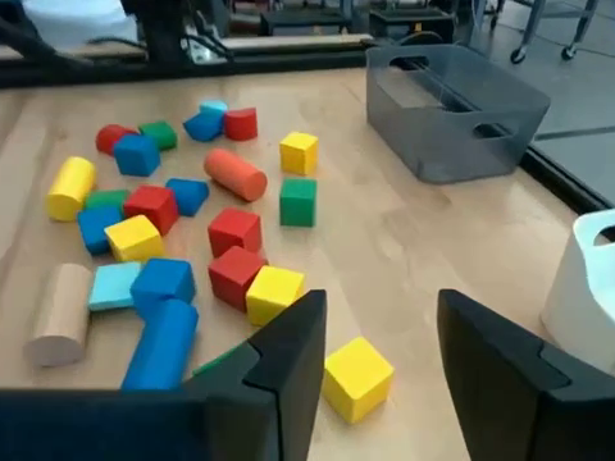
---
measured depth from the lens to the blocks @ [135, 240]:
12.2 in
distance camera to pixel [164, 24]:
23.1 in
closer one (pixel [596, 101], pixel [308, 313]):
pixel [308, 313]
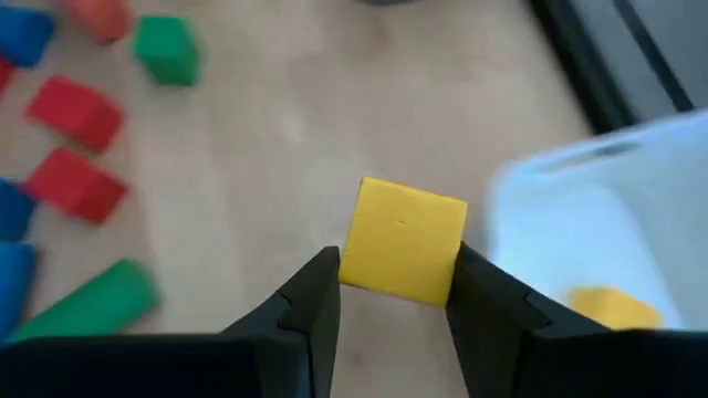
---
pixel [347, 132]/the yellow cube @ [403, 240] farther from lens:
pixel [347, 132]
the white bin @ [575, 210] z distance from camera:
9.1 in
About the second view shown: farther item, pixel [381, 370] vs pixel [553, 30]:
pixel [553, 30]
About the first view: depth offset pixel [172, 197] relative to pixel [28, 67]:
-9.3 in
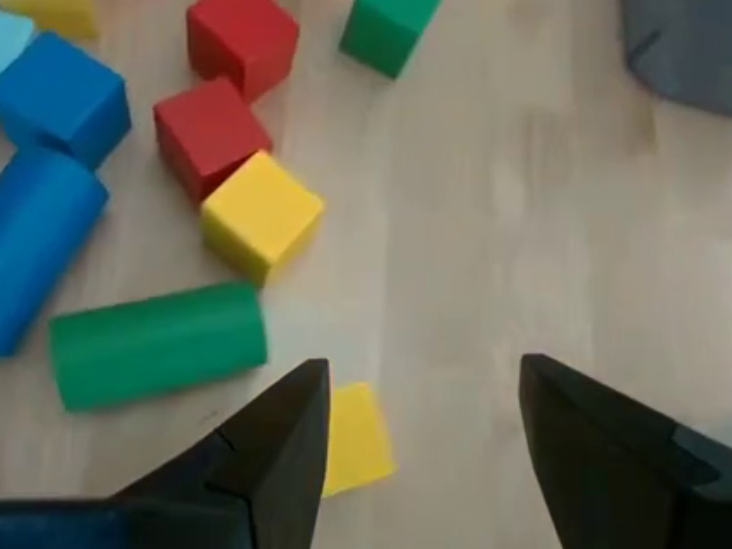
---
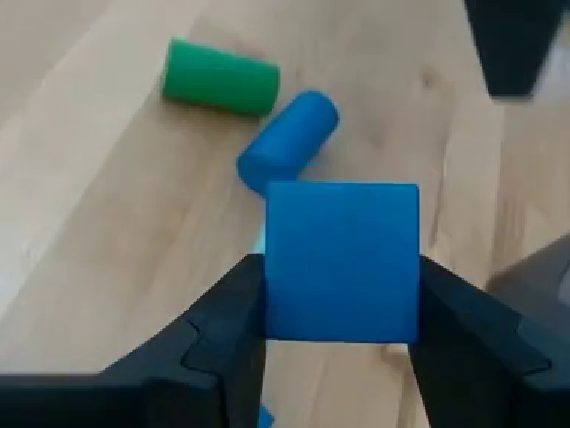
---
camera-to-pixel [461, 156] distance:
13.6 in
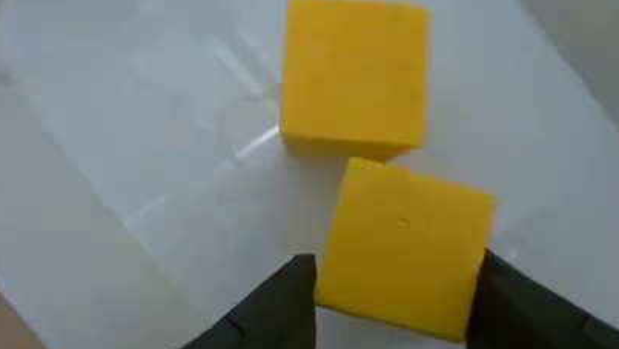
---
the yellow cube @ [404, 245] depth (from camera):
3.6 in
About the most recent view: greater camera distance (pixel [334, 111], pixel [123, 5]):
pixel [123, 5]
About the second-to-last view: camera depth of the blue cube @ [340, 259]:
3.6 in
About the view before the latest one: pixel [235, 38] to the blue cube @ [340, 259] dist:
9.8 in
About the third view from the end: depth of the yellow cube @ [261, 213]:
7.2 in
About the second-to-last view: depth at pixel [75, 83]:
9.8 in
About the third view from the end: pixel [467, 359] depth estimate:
8.6 in
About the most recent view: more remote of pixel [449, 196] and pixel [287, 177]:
pixel [287, 177]
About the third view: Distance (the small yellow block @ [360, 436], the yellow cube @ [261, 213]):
3.1 in
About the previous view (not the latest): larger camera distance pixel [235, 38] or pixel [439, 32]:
pixel [439, 32]
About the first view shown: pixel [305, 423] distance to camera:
3.1 in
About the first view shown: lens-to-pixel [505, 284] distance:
12.3 in
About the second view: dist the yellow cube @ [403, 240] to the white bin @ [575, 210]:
7.4 in
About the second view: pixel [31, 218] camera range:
8.3 in
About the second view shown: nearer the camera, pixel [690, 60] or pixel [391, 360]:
pixel [391, 360]
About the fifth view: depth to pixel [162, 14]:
5.4 in
